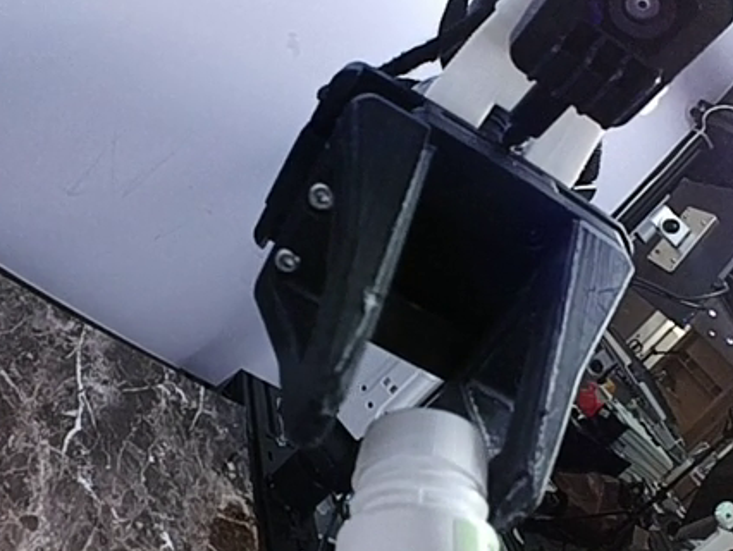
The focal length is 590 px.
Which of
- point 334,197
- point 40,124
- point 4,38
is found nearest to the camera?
point 334,197

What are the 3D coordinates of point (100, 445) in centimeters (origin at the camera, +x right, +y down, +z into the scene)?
(-26.1, 16.1, 52.0)

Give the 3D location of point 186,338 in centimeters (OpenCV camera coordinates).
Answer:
(-24.4, 8.3, 77.3)

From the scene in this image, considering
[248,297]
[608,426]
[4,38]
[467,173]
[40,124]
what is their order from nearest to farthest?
[467,173] → [4,38] → [40,124] → [248,297] → [608,426]

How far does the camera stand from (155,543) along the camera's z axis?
1.562ft

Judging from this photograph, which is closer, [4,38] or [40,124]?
[4,38]

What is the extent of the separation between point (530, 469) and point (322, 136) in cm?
10.6

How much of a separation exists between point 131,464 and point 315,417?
20.23 inches

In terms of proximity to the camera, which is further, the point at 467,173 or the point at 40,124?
the point at 40,124

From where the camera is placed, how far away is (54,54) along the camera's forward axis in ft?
1.828

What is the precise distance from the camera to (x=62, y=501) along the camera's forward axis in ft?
1.424

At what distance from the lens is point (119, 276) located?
705 millimetres

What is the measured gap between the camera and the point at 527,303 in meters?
0.155

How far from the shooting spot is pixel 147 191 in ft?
2.176

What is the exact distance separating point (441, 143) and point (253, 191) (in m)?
0.572

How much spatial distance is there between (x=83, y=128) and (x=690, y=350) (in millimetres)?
5747

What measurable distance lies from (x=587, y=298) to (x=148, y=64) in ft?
1.940

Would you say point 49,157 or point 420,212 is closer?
point 420,212

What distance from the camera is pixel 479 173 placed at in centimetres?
15.1

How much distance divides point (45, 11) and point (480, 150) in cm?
59.5

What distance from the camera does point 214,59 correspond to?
607 mm

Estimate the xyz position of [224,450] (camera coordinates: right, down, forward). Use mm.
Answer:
(-167, 202, 657)

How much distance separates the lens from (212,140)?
0.653 metres
